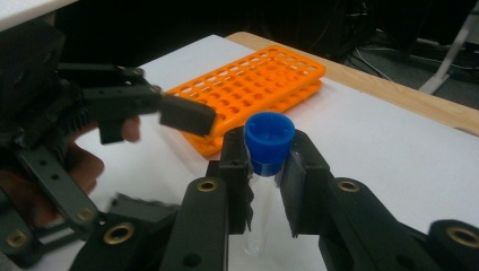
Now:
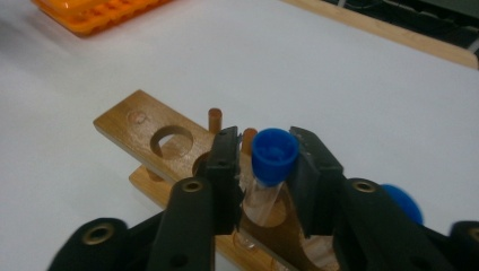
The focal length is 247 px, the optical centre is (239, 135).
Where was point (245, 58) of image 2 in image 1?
[384, 199]
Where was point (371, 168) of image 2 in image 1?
out of view
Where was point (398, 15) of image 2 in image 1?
out of view
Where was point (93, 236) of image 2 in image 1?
on the gripper
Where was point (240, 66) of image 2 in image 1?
hidden
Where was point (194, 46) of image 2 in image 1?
hidden
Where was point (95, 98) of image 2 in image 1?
hidden
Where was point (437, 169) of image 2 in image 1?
out of view
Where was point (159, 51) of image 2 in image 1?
hidden
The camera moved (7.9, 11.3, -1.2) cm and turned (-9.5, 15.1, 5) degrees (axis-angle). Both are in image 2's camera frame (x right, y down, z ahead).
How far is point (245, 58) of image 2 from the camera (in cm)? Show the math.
In image 1: (384, 199)
Lens distortion: small
With the camera's turn undone = (384, 199) rotated by (9.5, -15.1, -5) degrees = (307, 144)
Disparity in y = 144 − 58 = 86 px
Pixels from centre = 144 − 135 = 9 px
Depth = (focal length × move down − pixels from centre × move ahead) ÷ disparity = (247 × 11.3 − 9 × (-1.2)) ÷ 86 = (2791.1 − (-10.8)) ÷ 86 = 2801.9 ÷ 86 = 32.6 cm
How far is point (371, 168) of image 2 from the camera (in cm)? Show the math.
In image 1: out of view, so can't triangulate
Estimated depth ≈ 23.3 cm
